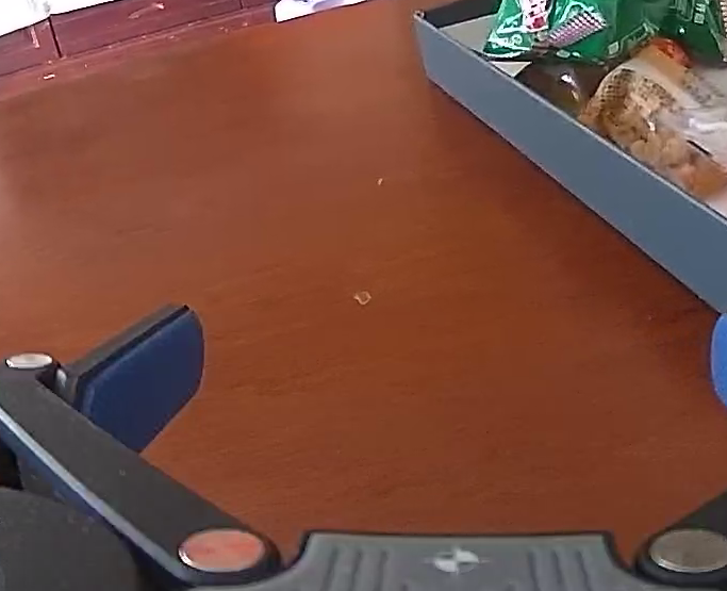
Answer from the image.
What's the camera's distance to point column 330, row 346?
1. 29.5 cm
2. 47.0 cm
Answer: 1.
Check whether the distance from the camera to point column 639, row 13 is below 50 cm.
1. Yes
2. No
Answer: 1.
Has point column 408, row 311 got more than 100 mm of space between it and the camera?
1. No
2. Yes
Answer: 2.
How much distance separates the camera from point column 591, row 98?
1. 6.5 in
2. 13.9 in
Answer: 2.
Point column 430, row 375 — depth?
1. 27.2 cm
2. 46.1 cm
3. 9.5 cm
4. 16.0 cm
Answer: 1.
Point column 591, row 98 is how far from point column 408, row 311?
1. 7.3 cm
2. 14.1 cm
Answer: 2.
